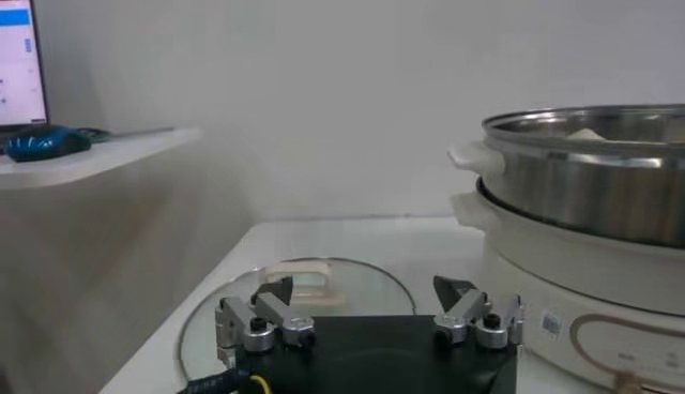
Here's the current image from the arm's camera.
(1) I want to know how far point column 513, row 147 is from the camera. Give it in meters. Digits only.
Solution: 0.309
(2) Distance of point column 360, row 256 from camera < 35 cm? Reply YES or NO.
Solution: NO
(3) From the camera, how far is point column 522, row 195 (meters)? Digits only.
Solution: 0.310
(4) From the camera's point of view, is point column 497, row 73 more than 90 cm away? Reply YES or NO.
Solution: NO
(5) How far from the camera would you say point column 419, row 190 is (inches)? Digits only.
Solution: 27.7
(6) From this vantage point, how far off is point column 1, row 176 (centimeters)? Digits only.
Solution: 33.0
